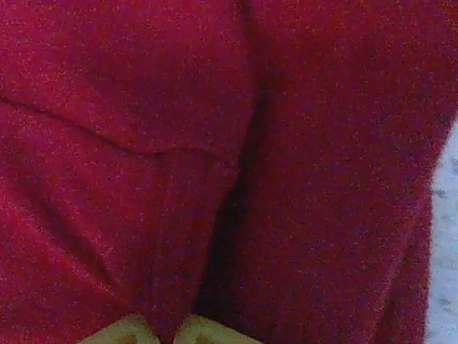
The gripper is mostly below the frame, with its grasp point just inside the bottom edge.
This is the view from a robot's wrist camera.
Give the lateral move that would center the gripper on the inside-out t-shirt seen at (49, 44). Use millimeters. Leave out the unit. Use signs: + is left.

26

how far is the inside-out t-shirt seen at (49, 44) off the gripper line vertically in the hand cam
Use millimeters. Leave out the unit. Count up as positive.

48

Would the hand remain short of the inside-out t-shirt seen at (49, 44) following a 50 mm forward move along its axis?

no

